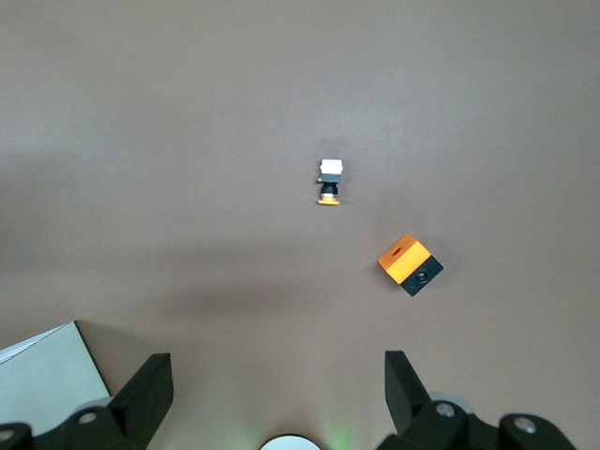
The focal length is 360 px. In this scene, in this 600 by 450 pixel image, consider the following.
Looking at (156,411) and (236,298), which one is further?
(236,298)

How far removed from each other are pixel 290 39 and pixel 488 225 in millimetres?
479

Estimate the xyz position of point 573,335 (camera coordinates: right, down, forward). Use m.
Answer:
(0.511, 0.205, 0.677)

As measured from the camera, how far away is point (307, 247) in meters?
0.663

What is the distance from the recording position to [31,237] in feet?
2.192

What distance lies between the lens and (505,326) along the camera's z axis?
0.678m

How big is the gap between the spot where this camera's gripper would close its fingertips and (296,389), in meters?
0.597

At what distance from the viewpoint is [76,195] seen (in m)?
0.657

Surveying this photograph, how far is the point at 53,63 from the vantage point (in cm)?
62.6

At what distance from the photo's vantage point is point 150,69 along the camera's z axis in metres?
0.625

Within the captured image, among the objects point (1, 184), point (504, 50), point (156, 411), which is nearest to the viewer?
point (156, 411)

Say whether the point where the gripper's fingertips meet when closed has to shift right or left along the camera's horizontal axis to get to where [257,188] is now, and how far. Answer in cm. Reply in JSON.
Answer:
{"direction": "left", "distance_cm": 6.9}

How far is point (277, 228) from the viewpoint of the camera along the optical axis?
659 mm

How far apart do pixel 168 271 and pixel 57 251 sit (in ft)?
0.691

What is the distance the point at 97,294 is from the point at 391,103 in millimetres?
644

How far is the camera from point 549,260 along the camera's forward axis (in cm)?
65.9

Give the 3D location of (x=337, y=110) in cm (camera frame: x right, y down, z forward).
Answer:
(6.2, -20.2, 62.9)

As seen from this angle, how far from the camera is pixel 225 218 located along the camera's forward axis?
0.659 m

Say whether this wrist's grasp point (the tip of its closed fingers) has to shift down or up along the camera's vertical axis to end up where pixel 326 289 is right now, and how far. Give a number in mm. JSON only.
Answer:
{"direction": "down", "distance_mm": 56}

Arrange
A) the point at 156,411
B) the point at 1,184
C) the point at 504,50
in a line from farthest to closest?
the point at 1,184 → the point at 504,50 → the point at 156,411

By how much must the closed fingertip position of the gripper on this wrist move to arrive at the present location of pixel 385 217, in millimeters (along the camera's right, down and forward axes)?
(161, -75, 490)

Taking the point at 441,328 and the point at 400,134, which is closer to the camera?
the point at 400,134

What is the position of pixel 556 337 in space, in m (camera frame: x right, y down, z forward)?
(0.480, 0.209, 0.679)

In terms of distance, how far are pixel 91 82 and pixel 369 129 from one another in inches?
19.46

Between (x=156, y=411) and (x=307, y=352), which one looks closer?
(x=156, y=411)

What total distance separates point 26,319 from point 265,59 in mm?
662

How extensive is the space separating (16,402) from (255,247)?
0.415 metres
